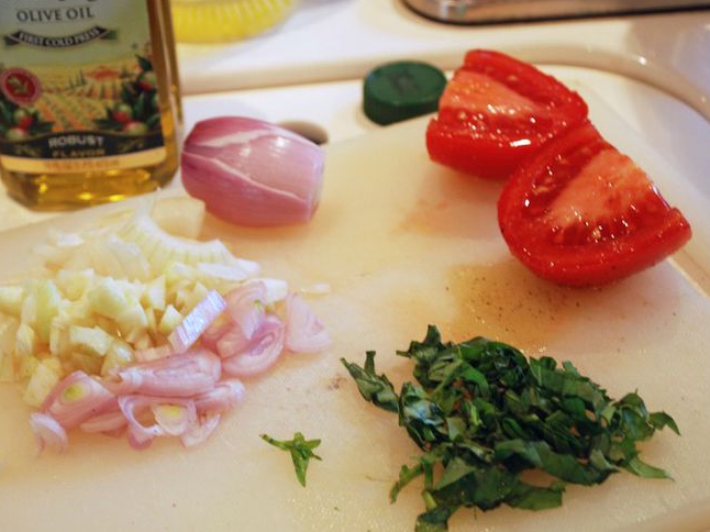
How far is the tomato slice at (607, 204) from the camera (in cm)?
39.8
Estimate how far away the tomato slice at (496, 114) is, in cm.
43.8
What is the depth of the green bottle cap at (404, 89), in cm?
49.7
